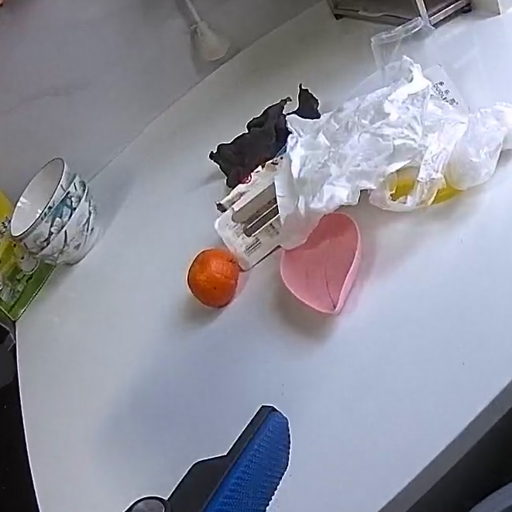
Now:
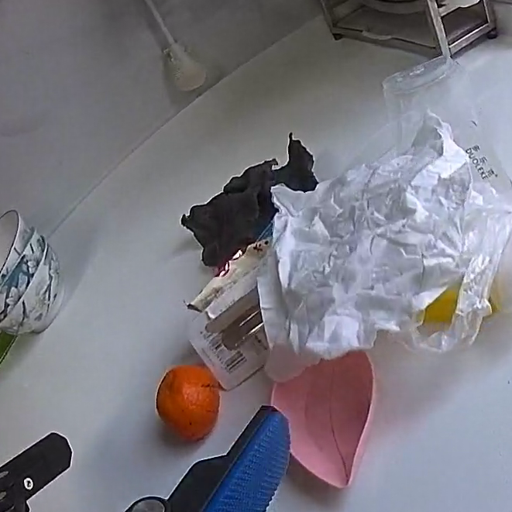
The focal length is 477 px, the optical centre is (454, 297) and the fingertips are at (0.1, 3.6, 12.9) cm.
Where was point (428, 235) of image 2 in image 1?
[398, 128]
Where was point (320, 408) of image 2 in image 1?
[317, 270]
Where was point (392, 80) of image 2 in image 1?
[378, 36]
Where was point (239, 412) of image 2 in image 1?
[253, 288]
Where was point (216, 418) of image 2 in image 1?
[235, 292]
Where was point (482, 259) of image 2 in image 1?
[438, 145]
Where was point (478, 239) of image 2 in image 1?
[436, 136]
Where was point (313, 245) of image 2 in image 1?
[317, 150]
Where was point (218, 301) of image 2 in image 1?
[242, 200]
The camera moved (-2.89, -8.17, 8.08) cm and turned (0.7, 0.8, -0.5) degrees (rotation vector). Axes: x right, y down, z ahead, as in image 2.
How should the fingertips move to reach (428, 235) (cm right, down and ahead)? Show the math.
In image 1: (398, 128)
Lens distortion: too large to triangulate
Depth by eye ≈ 22.7 cm
Right of the camera = (x − centre x) × depth / focal length = (428 − 454) × 22.7 / 477 = -1.2 cm
Down from the camera = (y − centre y) × depth / focal length = (235 − 297) × 22.7 / 477 = -3.0 cm
Offset = (right, down, depth) − fingertips = (-1.2, -3.0, 22.7) − (0.1, 3.6, 12.9) = (-1.3, -6.6, 9.8) cm
Would closing now pinch that exact spot? no
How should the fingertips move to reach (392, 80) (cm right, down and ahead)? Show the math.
In image 1: (378, 36)
Lens distortion: too large to triangulate
Depth by eye ≈ 28.8 cm
Right of the camera ≈ -4.1 cm
Down from the camera ≈ -14.3 cm
Offset = (right, down, depth) − fingertips = (-4.1, -14.3, 28.8) − (0.1, 3.6, 12.9) = (-4.2, -17.9, 15.9) cm
Would closing now pinch that exact spot? no
